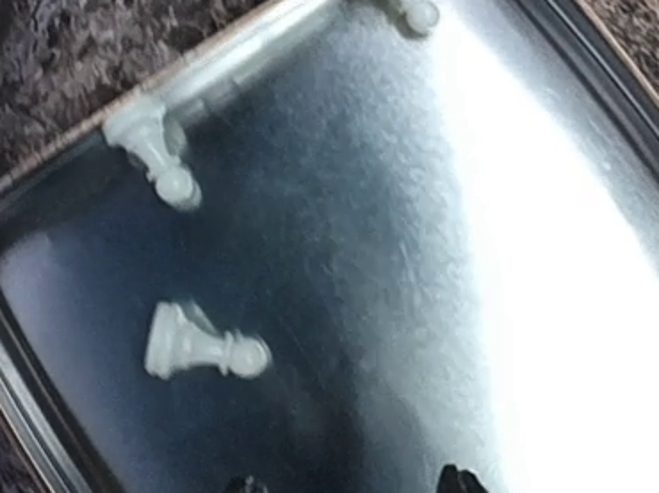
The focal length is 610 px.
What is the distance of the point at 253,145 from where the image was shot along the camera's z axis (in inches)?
5.51

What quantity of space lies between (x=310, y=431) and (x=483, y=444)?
3.9 cm

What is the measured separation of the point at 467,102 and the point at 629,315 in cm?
6.5

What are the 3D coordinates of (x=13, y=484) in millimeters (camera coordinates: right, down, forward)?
(-79, 62, 132)

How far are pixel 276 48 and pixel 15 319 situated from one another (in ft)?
0.303

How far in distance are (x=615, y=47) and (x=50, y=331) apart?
153 mm

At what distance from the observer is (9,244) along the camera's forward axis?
137 millimetres

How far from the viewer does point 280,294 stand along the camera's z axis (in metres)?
0.136

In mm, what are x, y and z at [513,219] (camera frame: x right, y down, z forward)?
(43, -6, 137)

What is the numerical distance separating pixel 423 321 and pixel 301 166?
0.146ft

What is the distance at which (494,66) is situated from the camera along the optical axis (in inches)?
5.58

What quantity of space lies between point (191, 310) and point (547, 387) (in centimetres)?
8.3

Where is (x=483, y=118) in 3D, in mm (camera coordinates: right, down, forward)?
(37, -30, 140)

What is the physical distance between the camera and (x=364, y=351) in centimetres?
13.4

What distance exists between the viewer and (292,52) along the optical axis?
14.2 cm

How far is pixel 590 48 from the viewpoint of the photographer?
0.456ft

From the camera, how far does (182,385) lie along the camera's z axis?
5.27 inches

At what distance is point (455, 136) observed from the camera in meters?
0.140
